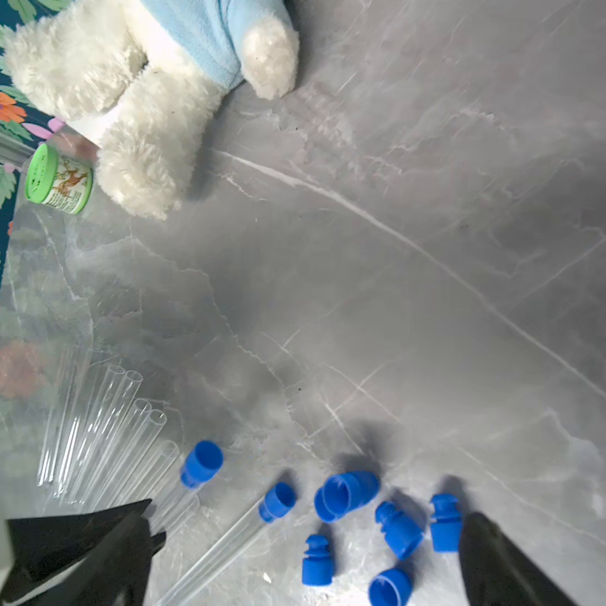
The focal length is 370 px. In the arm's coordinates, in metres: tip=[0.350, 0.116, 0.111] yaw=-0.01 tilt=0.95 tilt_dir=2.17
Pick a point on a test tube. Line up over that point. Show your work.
Test tube: at (275, 505)
Where the gripper would land: (433, 491)
Gap right in the picture ≈ -0.085 m
Gap up in the picture ≈ -0.013 m
Picture right, in the arm's axes = (cos(yaw), sin(yaw)) = (cos(-0.01), sin(-0.01)) = (1.000, -0.010)
Picture up, in the arm's axes = (-sin(yaw), cos(yaw)) = (0.010, 1.000)
Move = gap right * picture right + gap up * picture up = -0.085 * (1.000, -0.010) + (-0.013) * (0.010, 1.000) = (-0.085, -0.012) m
Target = tip + move = (0.350, 0.116) + (-0.085, -0.012) = (0.265, 0.104) m
Distance to move = sqrt((-0.085)^2 + (-0.012)^2) = 0.086 m
Already lined up (within 0.02 m)? 0.086 >= 0.02, so no
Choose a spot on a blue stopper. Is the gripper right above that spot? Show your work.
Blue stopper: at (404, 535)
Where the gripper would land: (433, 491)
Gap right in the picture ≈ -0.010 m
Gap up in the picture ≈ -0.016 m
Picture right, in the arm's axes = (cos(yaw), sin(yaw)) = (cos(-0.01), sin(-0.01)) = (1.000, -0.010)
Picture up, in the arm's axes = (-sin(yaw), cos(yaw)) = (0.010, 1.000)
Move = gap right * picture right + gap up * picture up = -0.010 * (1.000, -0.010) + (-0.016) * (0.010, 1.000) = (-0.010, -0.016) m
Target = tip + move = (0.350, 0.116) + (-0.010, -0.016) = (0.340, 0.100) m
Distance to move = sqrt((-0.010)^2 + (-0.016)^2) = 0.019 m
Lined up (within 0.02 m)? 0.019 < 0.02, so yes
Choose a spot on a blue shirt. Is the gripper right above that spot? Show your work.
Blue shirt: at (209, 26)
Where the gripper would land: (433, 491)
Gap right in the picture ≈ -0.106 m
Gap up in the picture ≈ 0.276 m
Picture right, in the arm's axes = (cos(yaw), sin(yaw)) = (cos(-0.01), sin(-0.01)) = (1.000, -0.010)
Picture up, in the arm's axes = (-sin(yaw), cos(yaw)) = (0.010, 1.000)
Move = gap right * picture right + gap up * picture up = -0.106 * (1.000, -0.010) + 0.276 * (0.010, 1.000) = (-0.103, 0.277) m
Target = tip + move = (0.350, 0.116) + (-0.103, 0.277) = (0.247, 0.393) m
Distance to move = sqrt((-0.103)^2 + 0.277^2) = 0.296 m
Lined up (within 0.02 m)? 0.296 >= 0.02, so no
